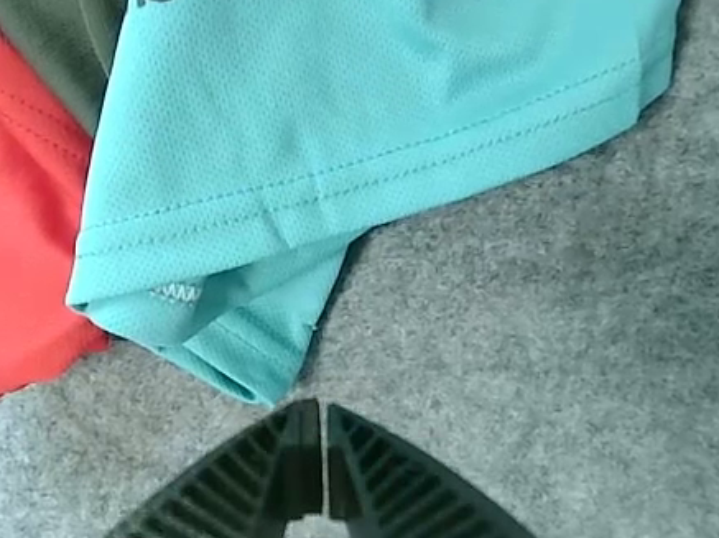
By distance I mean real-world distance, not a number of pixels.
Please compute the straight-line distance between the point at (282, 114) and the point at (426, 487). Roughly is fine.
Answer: Approximately 10 cm
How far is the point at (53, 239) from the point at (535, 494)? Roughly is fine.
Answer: Approximately 15 cm
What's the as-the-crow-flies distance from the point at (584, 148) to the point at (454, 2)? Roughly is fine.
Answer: Approximately 5 cm
